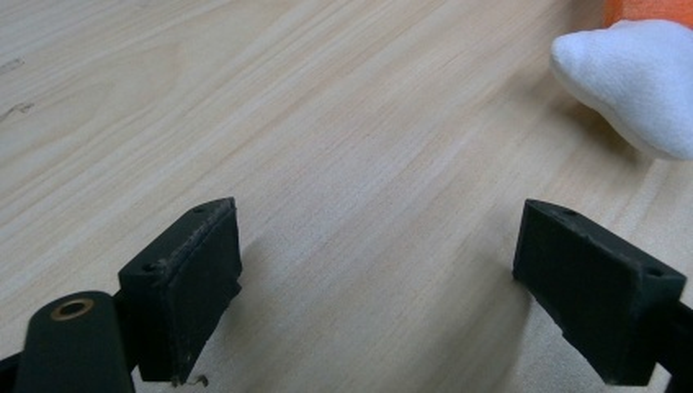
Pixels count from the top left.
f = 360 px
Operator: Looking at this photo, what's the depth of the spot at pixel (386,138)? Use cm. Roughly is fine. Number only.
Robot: 13
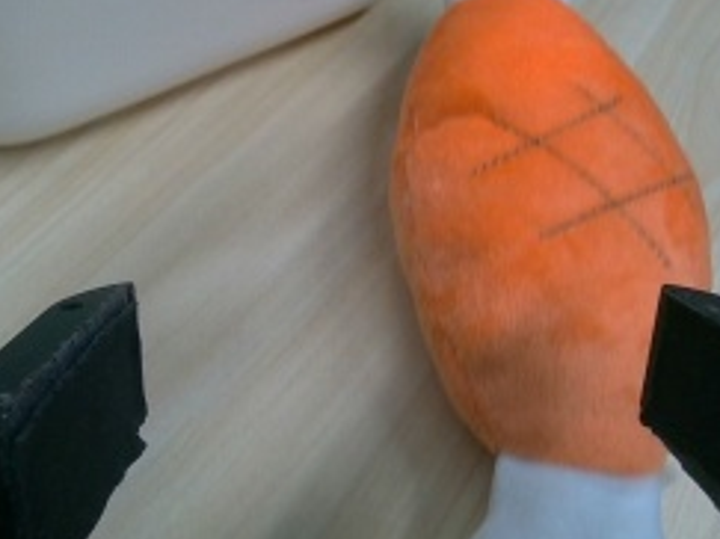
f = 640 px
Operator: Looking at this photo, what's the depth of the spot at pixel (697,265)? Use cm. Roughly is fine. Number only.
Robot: 14
